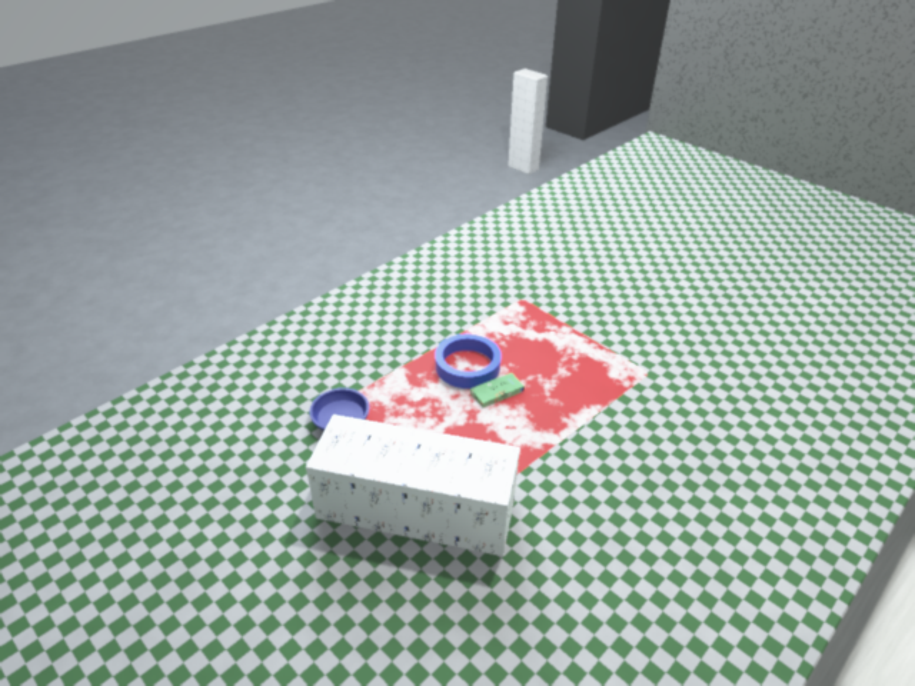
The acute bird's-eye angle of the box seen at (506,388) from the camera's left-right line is 30 degrees.
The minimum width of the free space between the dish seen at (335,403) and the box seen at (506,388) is 5.7 in.
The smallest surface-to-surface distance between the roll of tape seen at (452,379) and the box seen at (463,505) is 6.9 in.
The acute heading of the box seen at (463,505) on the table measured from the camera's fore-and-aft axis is 78 degrees.
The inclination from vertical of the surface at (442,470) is 90 degrees.
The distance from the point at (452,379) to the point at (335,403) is 6.6 in.
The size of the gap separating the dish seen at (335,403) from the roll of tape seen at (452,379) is 4.6 in.
